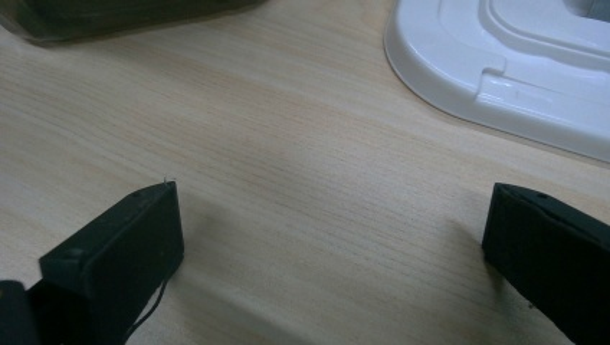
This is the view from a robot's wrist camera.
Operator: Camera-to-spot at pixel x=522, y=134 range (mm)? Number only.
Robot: 117
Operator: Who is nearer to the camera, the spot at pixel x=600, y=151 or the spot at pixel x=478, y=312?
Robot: spot at pixel x=478, y=312
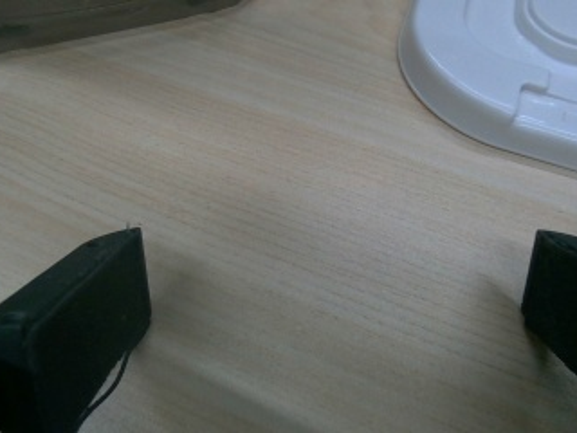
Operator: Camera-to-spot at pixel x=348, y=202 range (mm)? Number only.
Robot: 112
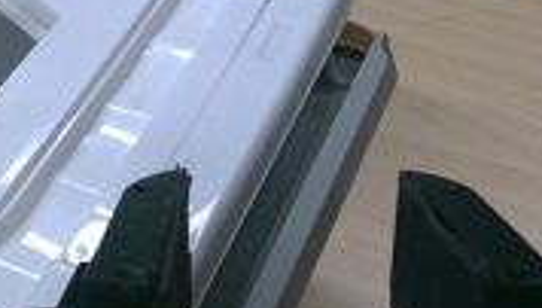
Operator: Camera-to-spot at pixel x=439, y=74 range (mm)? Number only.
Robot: 315
